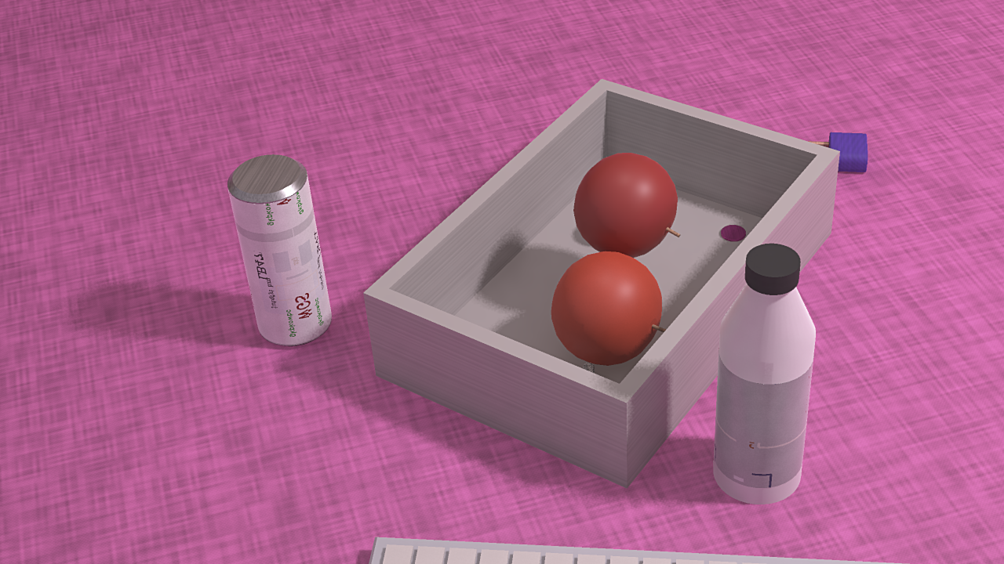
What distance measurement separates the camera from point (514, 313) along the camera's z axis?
1.058 m

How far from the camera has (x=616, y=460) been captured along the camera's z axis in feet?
3.010

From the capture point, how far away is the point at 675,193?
3.306 feet

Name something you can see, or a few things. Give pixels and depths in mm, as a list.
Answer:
- plug [849, 150]: 1163 mm
- bottle [764, 381]: 845 mm

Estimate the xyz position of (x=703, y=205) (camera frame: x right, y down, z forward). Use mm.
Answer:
(155, -59, 1143)

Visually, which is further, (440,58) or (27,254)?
(440,58)

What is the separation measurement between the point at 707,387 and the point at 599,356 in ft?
0.257

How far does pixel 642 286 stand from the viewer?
0.970 m

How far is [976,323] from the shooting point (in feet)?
3.367

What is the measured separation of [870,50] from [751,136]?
27.9 cm

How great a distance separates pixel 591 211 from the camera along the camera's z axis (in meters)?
0.994

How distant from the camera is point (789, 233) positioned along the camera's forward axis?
1.030 meters

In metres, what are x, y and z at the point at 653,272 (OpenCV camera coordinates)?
(0.111, -0.007, 1.084)

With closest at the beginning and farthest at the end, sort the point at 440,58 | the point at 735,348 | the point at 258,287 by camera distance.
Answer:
the point at 735,348 < the point at 258,287 < the point at 440,58

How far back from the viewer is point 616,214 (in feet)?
3.232

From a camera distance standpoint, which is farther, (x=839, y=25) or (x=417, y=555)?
(x=839, y=25)

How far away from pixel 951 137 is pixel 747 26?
0.237 metres

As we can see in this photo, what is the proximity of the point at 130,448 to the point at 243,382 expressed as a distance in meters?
0.089
